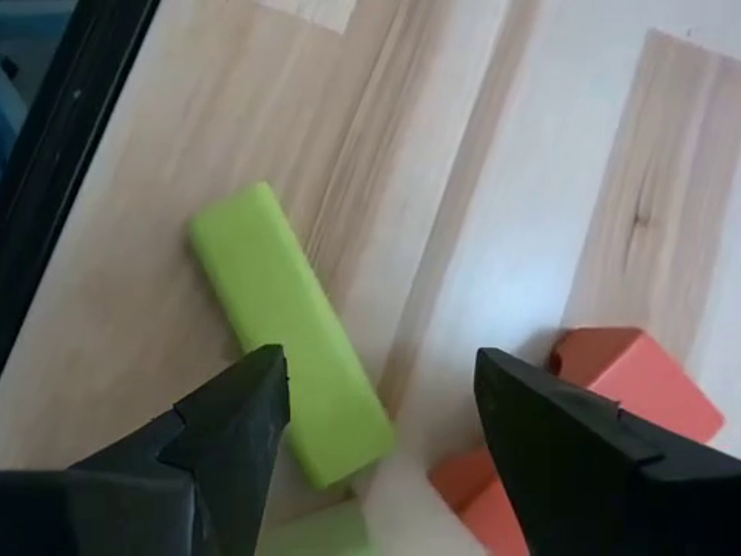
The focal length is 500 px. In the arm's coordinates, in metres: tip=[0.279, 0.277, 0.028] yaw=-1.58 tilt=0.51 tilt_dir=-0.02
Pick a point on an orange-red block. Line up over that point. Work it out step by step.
Orange-red block: pixel (636, 379)
Going straight down, the gripper lands at: (373, 362)
Error right in the picture ≈ 0.057 m
Error up in the picture ≈ -0.003 m
Picture right, in the arm's axes = (cos(yaw), sin(yaw)) = (cos(-1.58), sin(-1.58)) = (-0.009, -1.000)
Picture up, in the arm's axes = (-sin(yaw), cos(yaw)) = (1.000, -0.009)
Move = error right × picture right + error up × picture up = 0.057 × (-0.009, -1.000) + (-0.003) × (1.000, -0.009) = (-0.004, -0.057) m
Target = tip + move = (0.279, 0.277) + (-0.004, -0.057) = (0.275, 0.220) m
Length of the move = √((-0.004)² + (-0.057)²) = 0.057 m
Lined up before moving (within 0.02 m)? 0.057 ≥ 0.02, so no
